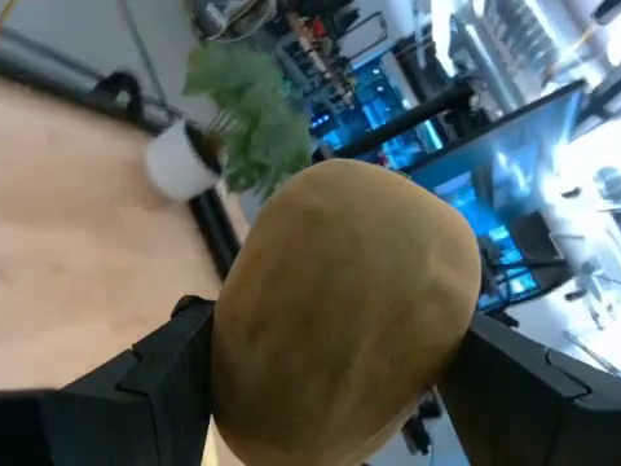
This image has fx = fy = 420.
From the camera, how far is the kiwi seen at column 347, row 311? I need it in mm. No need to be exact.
78 mm
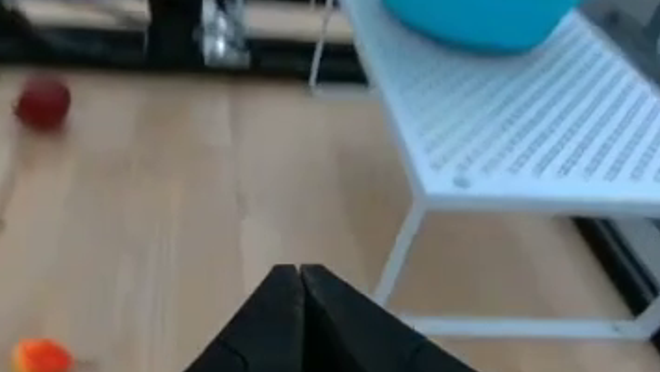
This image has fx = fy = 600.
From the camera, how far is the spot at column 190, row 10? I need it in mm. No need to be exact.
598 mm
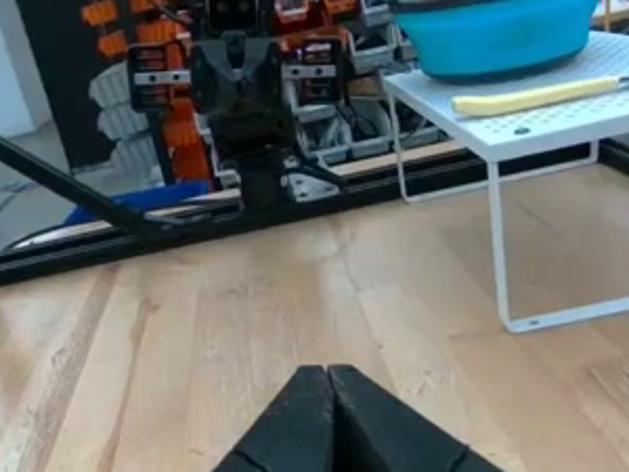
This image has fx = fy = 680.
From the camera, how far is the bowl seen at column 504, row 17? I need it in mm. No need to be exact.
538 mm
